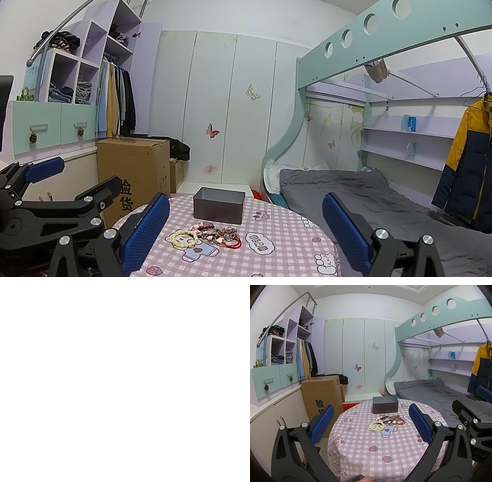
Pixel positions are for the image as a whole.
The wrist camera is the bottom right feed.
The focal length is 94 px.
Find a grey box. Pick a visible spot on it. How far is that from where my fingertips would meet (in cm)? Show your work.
Where the fingertips would meet: at (371, 403), depth ≈ 13.1 cm
Grey box: at (385, 404), depth ≈ 48.4 cm
Forward = object depth - fingertip depth = 48.4 - 13.1 = 35.3 cm
Right of the fingertips ≈ 7.2 cm
Down from the fingertips ≈ 10.6 cm
Distance = √(forward² + right² + down²) = √(35.3² + 7.2² + 10.6²) = 37.6 cm
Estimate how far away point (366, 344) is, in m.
1.616
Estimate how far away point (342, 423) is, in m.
0.405
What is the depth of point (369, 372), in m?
1.715
